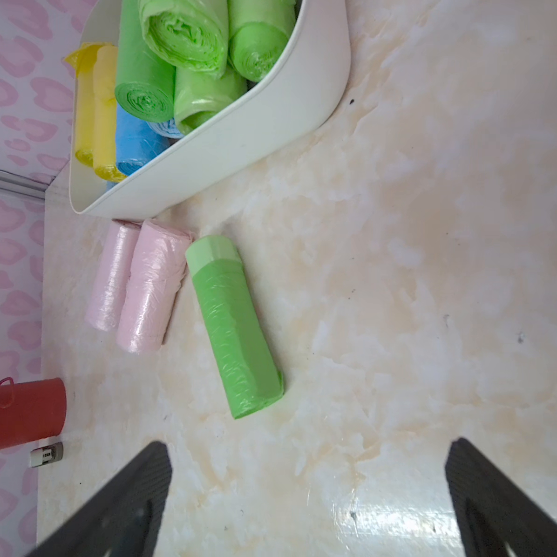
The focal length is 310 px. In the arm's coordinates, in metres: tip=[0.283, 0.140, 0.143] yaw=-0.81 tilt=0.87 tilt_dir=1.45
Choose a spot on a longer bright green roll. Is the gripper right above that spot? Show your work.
Longer bright green roll: pixel (233, 323)
Going straight down, the gripper lands at: (428, 398)
Offset right in the picture ≈ -0.140 m
Offset up in the picture ≈ 0.044 m
Picture right, in the arm's axes = (cos(yaw), sin(yaw)) = (cos(-0.81), sin(-0.81)) = (0.689, -0.724)
Picture up, in the arm's axes = (-sin(yaw), cos(yaw)) = (0.724, 0.689)
Move = offset right × picture right + offset up × picture up = -0.140 × (0.689, -0.724) + 0.044 × (0.724, 0.689) = (-0.065, 0.132) m
New position = tip + move = (0.283, 0.140) + (-0.065, 0.132) = (0.218, 0.272) m
Length of the move = √((-0.065)² + 0.132²) = 0.147 m
Lined up (within 0.02 m)? 0.147 ≥ 0.02, so no
